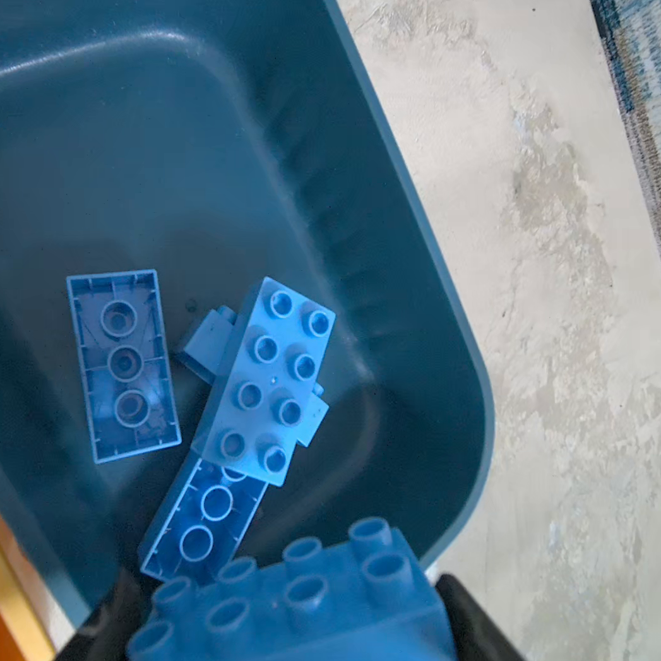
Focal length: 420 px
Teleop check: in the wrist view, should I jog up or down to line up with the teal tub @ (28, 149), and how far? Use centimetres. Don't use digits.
eight centimetres up
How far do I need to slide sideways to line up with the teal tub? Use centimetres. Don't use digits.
ten centimetres left
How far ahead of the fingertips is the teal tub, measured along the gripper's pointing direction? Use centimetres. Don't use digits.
twelve centimetres
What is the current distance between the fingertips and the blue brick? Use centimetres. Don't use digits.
two centimetres
